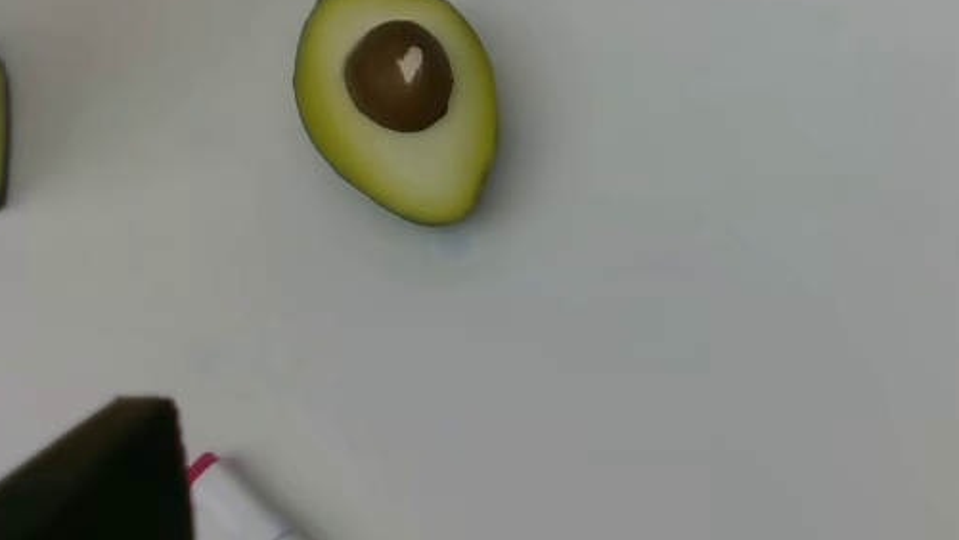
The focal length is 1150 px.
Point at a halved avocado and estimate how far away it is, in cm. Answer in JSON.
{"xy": [397, 96], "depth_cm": 37.3}
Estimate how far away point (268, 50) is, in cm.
43.7
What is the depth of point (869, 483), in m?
0.353
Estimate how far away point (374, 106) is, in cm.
37.4
